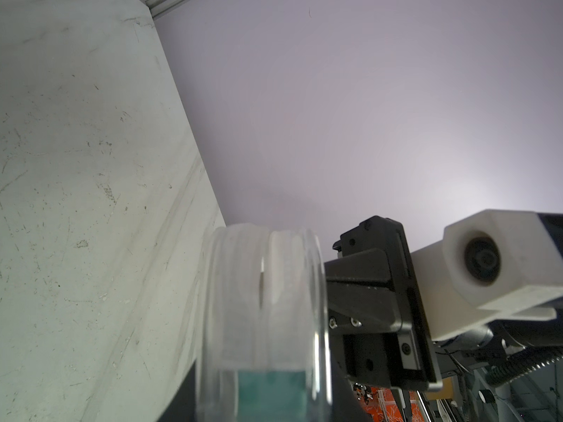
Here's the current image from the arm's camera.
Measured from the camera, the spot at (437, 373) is 15 cm away.
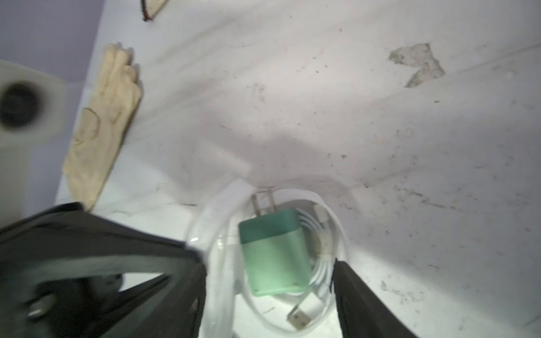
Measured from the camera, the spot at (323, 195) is 15 cm away.
